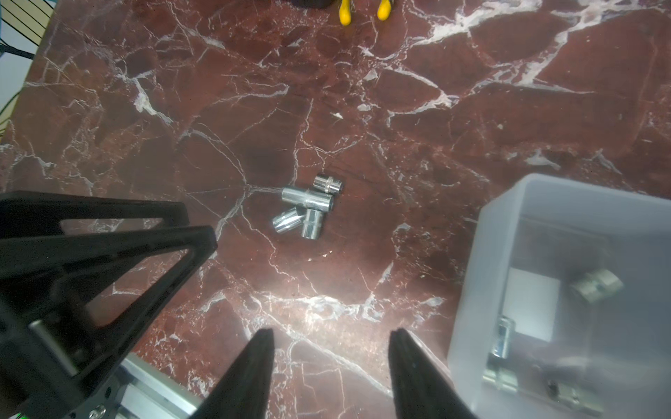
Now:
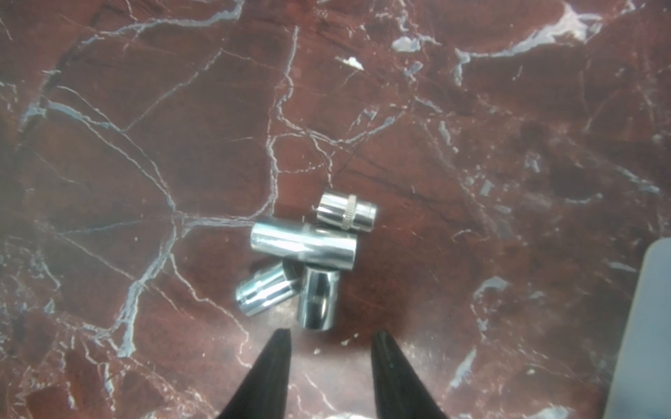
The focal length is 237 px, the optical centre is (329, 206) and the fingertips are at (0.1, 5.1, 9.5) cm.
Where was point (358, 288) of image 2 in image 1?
[333, 226]
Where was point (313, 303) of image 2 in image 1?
[309, 225]
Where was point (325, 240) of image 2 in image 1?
[316, 196]
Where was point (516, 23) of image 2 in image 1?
[417, 98]
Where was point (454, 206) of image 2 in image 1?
[384, 185]
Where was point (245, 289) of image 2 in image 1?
[277, 219]
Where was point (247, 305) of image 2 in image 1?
[277, 225]
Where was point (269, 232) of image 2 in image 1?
[290, 192]
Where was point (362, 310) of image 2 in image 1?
[334, 238]
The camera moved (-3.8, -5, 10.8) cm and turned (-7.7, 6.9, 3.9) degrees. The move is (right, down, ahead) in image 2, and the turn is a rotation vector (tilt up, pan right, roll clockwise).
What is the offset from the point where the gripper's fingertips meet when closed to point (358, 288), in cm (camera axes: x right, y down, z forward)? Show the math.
Same point in image 1: (333, 226)
Lens distortion: small
Corrected for the turn = (333, 226) rotated by (7.7, -6.9, -3.9) degrees = (305, 195)
Disparity in y = 195 − 288 = -93 px
Pixels from centre = 195 − 206 = -11 px
Depth = (focal length × move down − pixels from centre × move ahead) / disparity = (237 × (-5) − (-11) × 10.8) / (-93) = (-1185 − (-118.8)) / (-93) = -1066.2 / (-93) = 11.5 cm
Right of the camera ≈ 1.4 cm
Down from the camera ≈ 3.7 cm
Offset = (right, down, depth) − fingertips = (1.4, 3.7, 11.5) − (0.1, 5.1, 9.5) = (1.3, -1.4, 2.0) cm
Is that point where the fingertips would close? no
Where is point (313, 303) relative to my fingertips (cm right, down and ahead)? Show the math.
Same point in image 1: (309, 225)
Lens distortion: small
Corrected for the turn = (309, 225) rotated by (7.7, -6.9, -3.9) degrees = (280, 195)
Disparity in y = 195 − 303 = -108 px
Pixels from centre = 195 − 206 = -11 px
Depth = (focal length × move down − pixels from centre × move ahead) / disparity = (237 × (-5) − (-11) × 10.8) / (-108) = (-1185 − (-118.8)) / (-108) = -1066.2 / (-108) = 9.9 cm
Right of the camera ≈ -0.6 cm
Down from the camera ≈ 3.8 cm
Offset = (right, down, depth) − fingertips = (-0.6, 3.8, 9.9) − (0.1, 5.1, 9.5) = (-0.7, -1.3, 0.4) cm
Is that point where the fingertips would close? maybe
